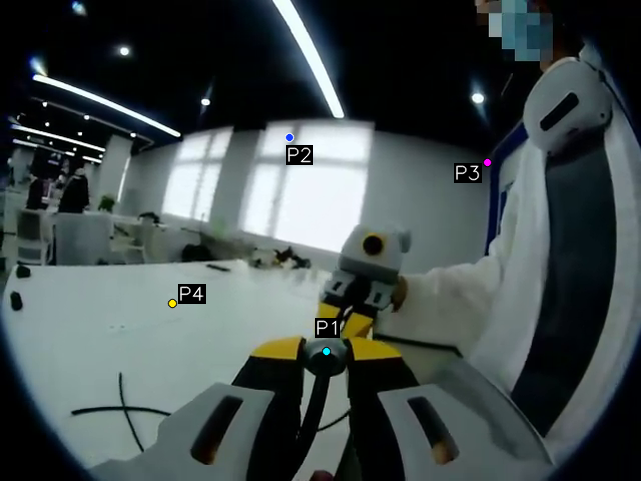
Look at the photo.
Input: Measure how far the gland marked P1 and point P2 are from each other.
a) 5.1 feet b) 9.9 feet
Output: b
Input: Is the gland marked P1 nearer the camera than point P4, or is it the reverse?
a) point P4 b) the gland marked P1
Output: b
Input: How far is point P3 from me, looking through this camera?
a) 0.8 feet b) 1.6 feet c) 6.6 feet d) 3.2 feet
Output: c
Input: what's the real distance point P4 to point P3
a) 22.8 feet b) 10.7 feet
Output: b
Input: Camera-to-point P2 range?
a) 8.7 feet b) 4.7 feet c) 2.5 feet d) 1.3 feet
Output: a
